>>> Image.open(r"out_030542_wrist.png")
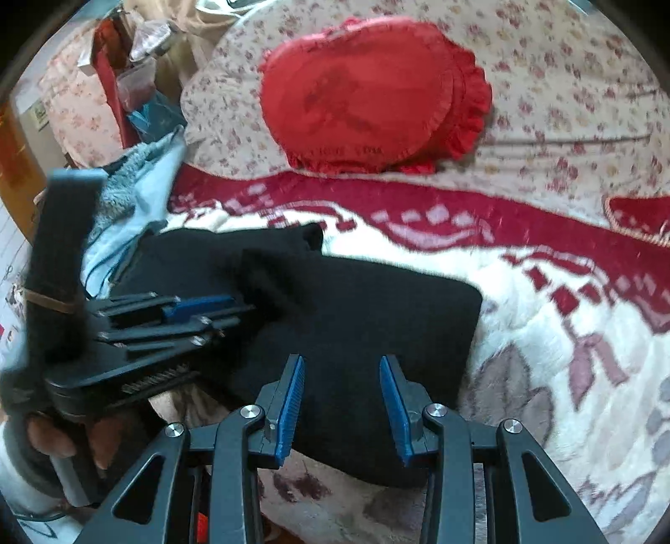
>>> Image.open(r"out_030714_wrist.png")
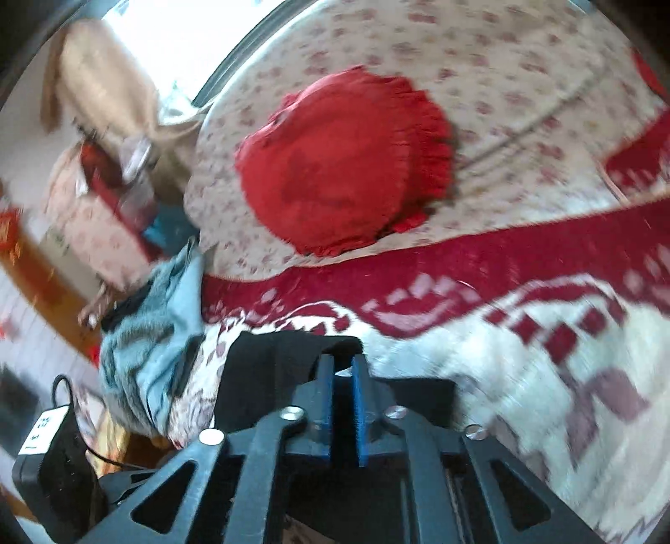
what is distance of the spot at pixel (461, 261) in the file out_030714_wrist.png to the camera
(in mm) 231 mm
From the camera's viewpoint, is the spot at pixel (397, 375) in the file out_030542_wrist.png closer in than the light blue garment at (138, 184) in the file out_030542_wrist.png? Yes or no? Yes
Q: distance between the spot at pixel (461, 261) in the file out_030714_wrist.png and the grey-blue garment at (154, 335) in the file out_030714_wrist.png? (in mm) 653 mm
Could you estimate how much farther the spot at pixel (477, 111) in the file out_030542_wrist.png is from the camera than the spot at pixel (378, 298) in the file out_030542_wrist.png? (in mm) 130 mm
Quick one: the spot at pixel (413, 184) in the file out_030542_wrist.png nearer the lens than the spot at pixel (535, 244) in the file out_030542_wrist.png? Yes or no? No
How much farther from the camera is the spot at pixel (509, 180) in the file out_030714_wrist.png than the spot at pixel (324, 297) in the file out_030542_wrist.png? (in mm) 154 mm
